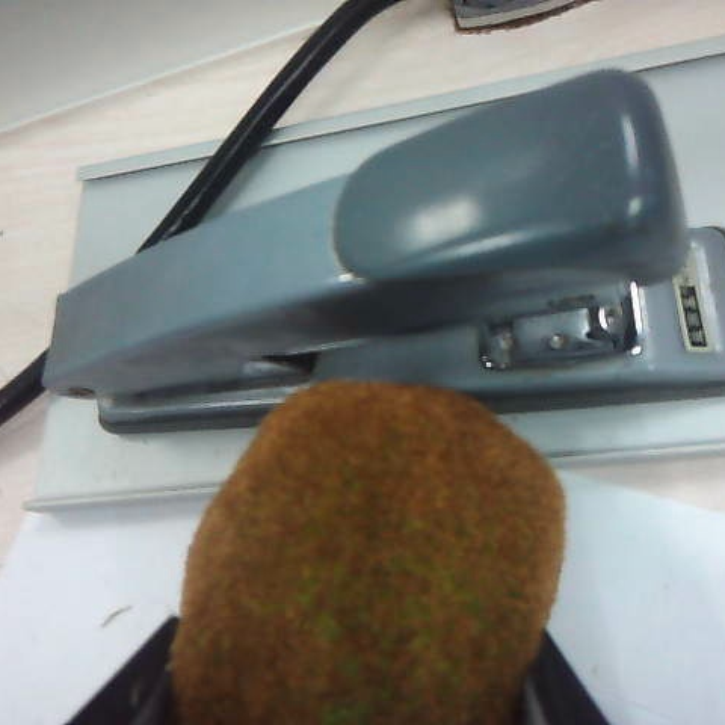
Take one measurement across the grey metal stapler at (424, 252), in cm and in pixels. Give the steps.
True size ≈ 12.3 cm
Endpoints: (84, 281), (718, 228)
Apparent size = √((718 - 84)² + (281 - 228)²) = 636 px
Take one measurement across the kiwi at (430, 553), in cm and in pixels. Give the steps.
True size ≈ 4.9 cm
Endpoints: (189, 553), (561, 553)
Apparent size = 561 - 189 = 372 px
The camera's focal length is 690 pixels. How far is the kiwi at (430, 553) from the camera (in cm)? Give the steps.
Distance from the camera = focal length × true size / apparent size = 690 × 4.9 / 372 = 9.1 cm
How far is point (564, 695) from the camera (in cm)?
8.0
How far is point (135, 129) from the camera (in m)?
0.193
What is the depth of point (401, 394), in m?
0.099
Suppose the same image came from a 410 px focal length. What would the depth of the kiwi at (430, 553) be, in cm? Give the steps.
Distance from the camera = focal length × true size / apparent size = 410 × 4.9 / 372 = 5.4 cm
